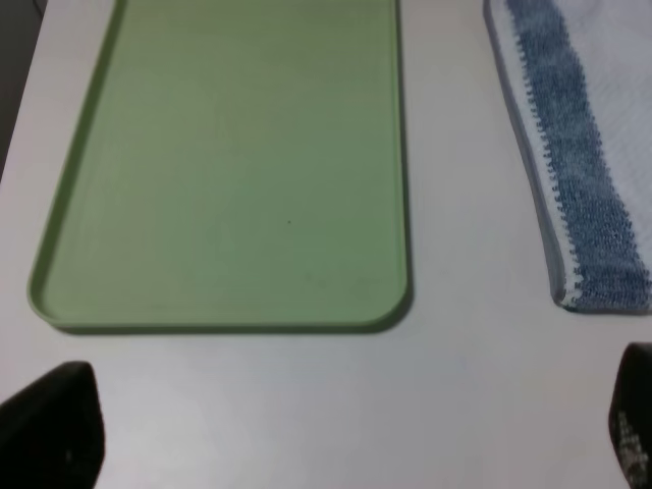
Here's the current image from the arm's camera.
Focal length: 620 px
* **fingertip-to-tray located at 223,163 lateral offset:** 3.3 inches left
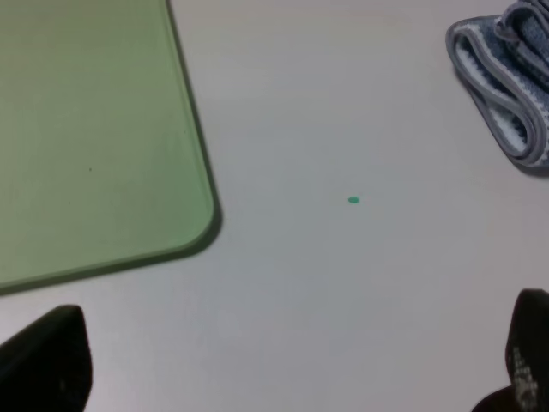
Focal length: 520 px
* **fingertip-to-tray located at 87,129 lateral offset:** 6.1 inches left
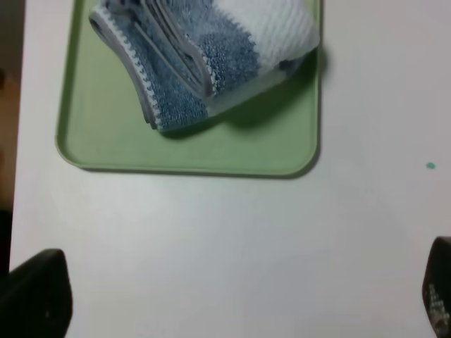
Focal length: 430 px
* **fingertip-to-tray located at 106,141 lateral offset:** 4.9 inches left
